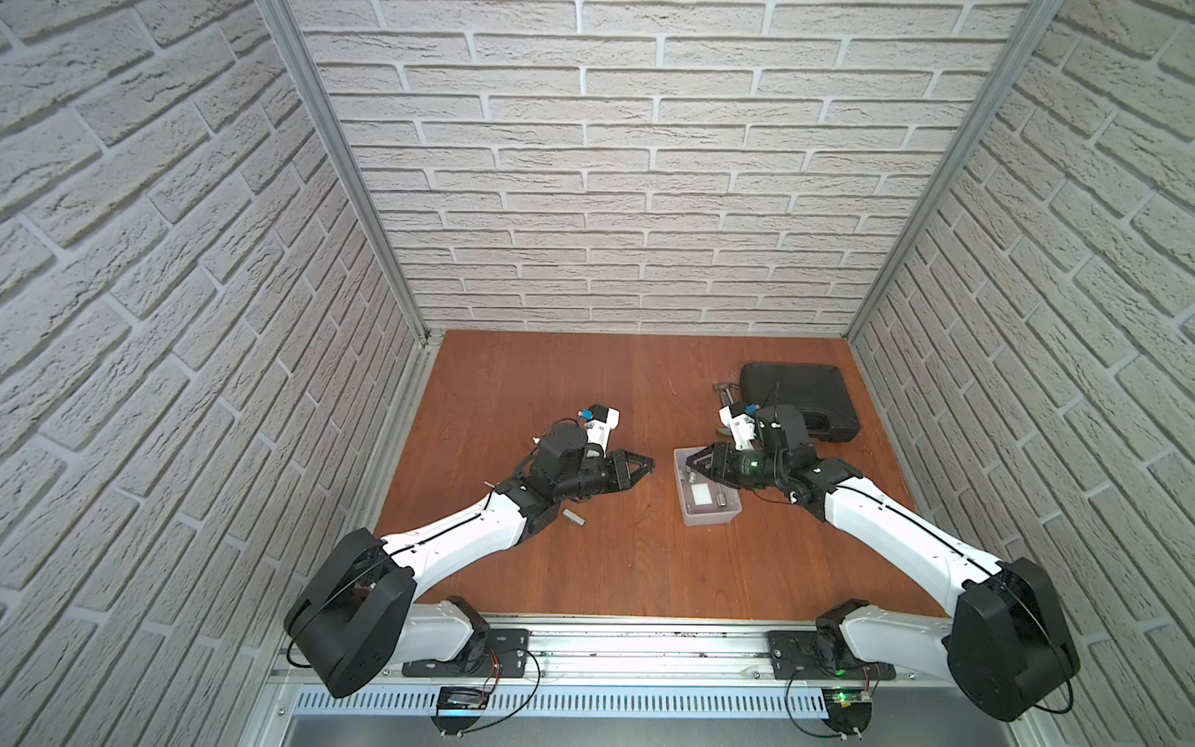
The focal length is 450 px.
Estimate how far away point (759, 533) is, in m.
0.891
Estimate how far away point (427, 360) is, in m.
1.196
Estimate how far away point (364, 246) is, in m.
0.994
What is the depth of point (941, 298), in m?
0.931
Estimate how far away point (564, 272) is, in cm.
112.1
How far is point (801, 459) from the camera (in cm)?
65.7
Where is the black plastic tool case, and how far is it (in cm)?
(765, 387), 106.7 cm
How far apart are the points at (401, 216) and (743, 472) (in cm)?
89.4
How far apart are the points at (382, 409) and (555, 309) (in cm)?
49.2
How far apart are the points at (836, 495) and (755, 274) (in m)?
0.688
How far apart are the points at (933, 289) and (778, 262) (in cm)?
32.6
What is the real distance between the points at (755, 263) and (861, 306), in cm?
32.8
